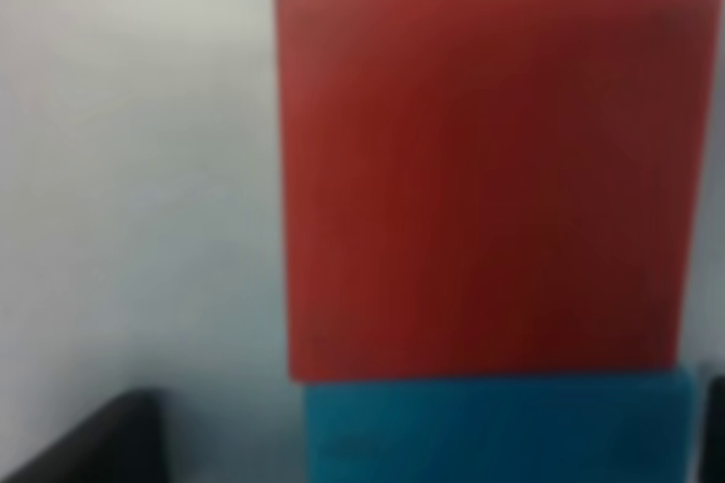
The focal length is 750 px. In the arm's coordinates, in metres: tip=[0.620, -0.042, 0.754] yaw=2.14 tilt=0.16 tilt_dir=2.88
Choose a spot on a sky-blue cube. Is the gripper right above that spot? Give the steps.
Sky-blue cube: pixel (498, 456)
Where the gripper would land: (424, 428)
Error right in the image: about 0.009 m
Error up in the image: about 0.001 m
Image right, in the arm's axes = (cos(yaw), sin(yaw)) = (cos(2.14), sin(2.14)) = (-0.539, 0.842)
Image up, in the arm's axes = (-sin(yaw), cos(yaw)) = (-0.842, -0.539)
Move = error right * image right + error up * image up = 0.009 * (-0.539, 0.842) + 0.001 * (-0.842, -0.539) = (-0.006, 0.007) m
Goal = tip + move = (0.620, -0.042) + (-0.006, 0.007) = (0.614, -0.035) m
Distance to move = sqrt((-0.006)^2 + 0.007^2) = 0.009 m
Lined up (within 0.02 m)? 0.009 < 0.02, so yes
